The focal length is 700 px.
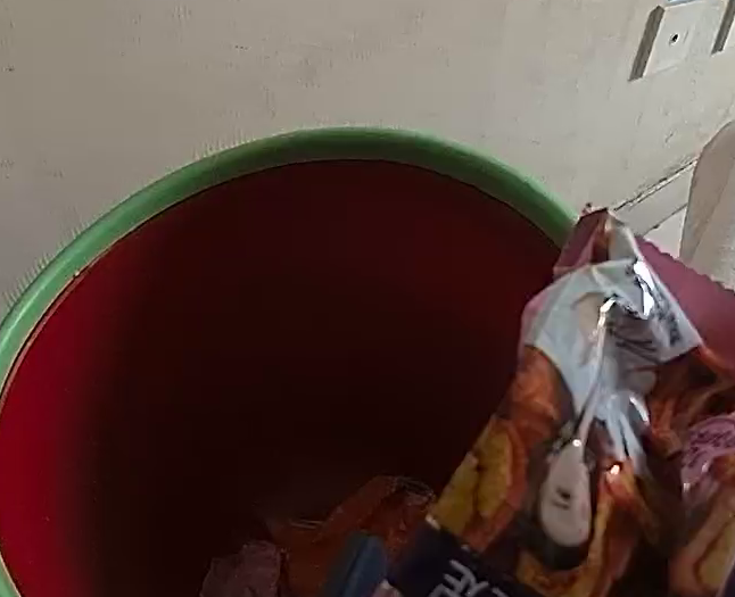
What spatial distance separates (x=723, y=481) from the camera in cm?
8.4

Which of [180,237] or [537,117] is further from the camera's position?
[537,117]

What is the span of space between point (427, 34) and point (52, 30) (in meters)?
0.256

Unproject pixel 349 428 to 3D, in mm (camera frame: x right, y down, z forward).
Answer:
(-11, 71, 385)

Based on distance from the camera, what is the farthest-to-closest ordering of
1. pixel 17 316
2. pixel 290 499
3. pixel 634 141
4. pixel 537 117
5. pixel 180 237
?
1. pixel 634 141
2. pixel 537 117
3. pixel 290 499
4. pixel 180 237
5. pixel 17 316

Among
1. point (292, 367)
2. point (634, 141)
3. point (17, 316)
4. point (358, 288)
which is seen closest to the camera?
point (17, 316)

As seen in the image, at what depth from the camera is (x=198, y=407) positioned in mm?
351

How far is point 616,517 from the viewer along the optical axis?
0.085 metres

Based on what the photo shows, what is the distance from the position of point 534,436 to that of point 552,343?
1.3cm

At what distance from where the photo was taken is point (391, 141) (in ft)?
0.945

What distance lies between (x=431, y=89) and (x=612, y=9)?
0.212 metres

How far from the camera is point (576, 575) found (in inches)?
3.22

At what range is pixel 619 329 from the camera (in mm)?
100

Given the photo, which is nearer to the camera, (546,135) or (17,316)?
(17,316)

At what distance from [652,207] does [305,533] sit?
0.726 metres

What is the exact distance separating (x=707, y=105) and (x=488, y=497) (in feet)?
3.018

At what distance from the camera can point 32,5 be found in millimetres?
277

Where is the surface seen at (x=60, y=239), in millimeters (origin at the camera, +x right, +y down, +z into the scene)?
(-175, -36, 369)

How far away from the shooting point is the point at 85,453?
287 millimetres

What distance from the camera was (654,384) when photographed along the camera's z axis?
4.14 inches

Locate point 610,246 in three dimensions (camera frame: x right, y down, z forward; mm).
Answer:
(40, -9, 113)

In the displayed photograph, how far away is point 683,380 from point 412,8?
0.384 meters

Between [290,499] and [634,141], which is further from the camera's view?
[634,141]
